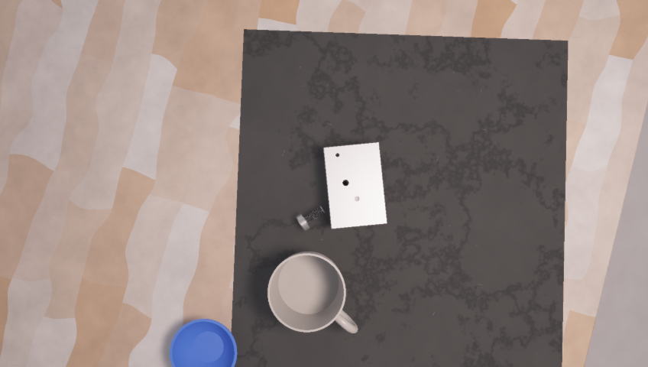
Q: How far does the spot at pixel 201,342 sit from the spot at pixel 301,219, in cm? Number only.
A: 21
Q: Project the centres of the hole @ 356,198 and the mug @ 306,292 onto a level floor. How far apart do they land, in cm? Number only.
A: 13
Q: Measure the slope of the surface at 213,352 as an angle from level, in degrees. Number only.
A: 0
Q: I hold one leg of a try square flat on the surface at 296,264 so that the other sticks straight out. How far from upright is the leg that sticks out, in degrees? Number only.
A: 0
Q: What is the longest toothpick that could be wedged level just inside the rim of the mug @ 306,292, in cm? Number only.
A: 9
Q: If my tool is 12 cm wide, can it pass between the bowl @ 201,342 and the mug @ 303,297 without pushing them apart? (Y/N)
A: N
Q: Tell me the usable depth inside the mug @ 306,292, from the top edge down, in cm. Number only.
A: 8
